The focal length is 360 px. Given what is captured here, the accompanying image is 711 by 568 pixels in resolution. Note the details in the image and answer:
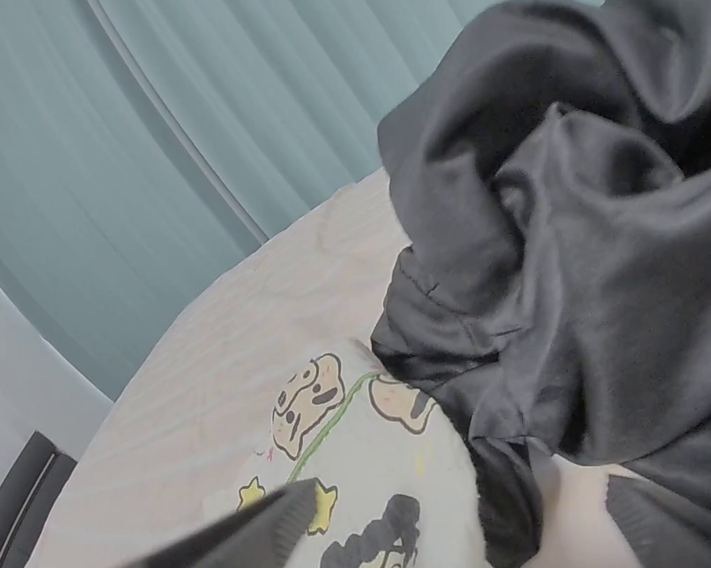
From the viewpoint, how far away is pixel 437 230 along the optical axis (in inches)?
3.87

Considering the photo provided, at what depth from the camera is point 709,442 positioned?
0.058 metres

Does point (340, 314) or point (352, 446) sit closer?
point (352, 446)

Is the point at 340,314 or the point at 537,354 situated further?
the point at 340,314

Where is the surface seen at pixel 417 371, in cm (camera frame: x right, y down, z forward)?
(2.6, 3.7, 15.1)

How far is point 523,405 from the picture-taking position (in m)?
0.087

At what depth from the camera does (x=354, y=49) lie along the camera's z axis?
105.4 cm

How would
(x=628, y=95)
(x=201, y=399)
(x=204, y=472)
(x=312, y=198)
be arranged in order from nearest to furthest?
(x=628, y=95), (x=204, y=472), (x=201, y=399), (x=312, y=198)

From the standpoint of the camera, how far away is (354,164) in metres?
1.226

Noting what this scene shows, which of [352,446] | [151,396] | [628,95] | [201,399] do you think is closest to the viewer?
[628,95]

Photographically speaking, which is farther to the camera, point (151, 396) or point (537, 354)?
point (151, 396)

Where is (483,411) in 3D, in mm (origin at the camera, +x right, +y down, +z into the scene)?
(39, 41, 105)

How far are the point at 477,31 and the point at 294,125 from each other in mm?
1220

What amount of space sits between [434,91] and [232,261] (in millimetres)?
1477

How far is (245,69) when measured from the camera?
1.130 metres

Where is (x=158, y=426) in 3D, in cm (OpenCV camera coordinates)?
(-28.5, 19.1, 47.5)

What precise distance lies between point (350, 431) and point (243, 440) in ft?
0.588

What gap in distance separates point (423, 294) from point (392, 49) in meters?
1.166

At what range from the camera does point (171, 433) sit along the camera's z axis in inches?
16.24

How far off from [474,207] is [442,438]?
0.231 feet

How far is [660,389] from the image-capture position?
60 mm

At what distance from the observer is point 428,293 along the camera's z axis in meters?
0.141

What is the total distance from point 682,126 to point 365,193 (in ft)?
2.292
